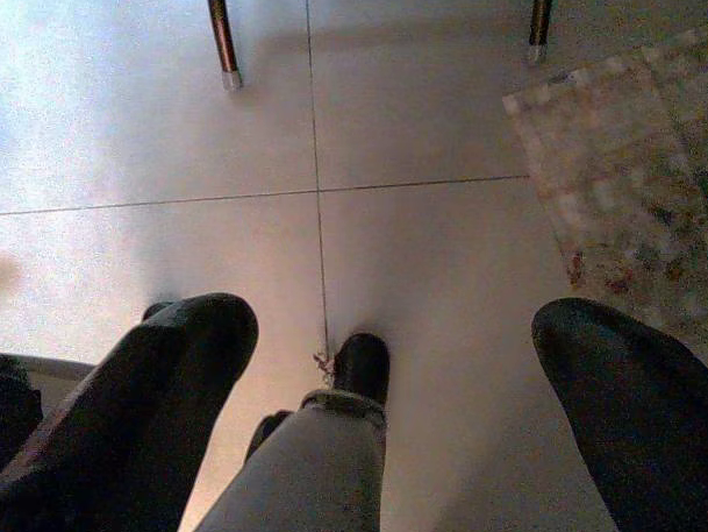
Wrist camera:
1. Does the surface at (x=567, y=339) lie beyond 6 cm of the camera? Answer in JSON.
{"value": true}
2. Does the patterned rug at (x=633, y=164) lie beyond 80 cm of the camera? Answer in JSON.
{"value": false}
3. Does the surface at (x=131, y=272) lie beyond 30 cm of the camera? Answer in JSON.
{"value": true}
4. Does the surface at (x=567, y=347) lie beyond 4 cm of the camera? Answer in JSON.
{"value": true}
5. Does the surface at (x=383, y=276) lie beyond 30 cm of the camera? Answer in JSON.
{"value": true}
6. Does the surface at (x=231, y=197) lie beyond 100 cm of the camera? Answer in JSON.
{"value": false}
